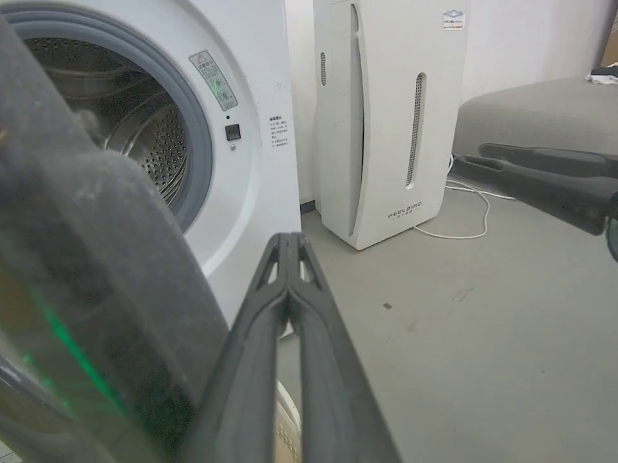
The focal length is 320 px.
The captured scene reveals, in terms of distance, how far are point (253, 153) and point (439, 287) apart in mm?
631

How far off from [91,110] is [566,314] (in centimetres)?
118.9

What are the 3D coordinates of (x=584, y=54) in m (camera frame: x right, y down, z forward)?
(1.496, -0.958, 1.646)

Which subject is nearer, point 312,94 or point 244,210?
point 244,210

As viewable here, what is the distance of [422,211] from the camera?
41.85 inches

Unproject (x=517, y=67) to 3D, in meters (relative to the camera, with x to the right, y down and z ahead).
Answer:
(0.958, -0.752, 1.418)

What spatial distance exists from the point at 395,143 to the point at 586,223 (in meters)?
0.74

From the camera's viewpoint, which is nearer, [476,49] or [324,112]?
[324,112]

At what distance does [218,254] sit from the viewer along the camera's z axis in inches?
20.58

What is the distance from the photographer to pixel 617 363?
24.86 inches

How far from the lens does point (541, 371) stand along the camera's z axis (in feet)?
2.07

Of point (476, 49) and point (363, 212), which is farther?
point (476, 49)

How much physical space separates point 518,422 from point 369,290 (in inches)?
15.98

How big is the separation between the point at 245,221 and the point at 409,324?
479 mm

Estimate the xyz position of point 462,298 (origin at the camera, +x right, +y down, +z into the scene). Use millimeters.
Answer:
(389, 172, 813)

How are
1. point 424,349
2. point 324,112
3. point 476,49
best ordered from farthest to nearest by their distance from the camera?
point 476,49, point 324,112, point 424,349

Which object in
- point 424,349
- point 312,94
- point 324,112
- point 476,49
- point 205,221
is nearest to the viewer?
point 205,221

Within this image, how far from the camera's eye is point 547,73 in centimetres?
154.7

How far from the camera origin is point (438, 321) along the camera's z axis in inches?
29.77

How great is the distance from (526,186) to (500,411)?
576 millimetres

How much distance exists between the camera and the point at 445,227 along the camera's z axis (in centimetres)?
109.0

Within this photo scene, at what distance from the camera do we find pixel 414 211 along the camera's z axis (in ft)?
3.41

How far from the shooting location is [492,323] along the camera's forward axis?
0.74 m
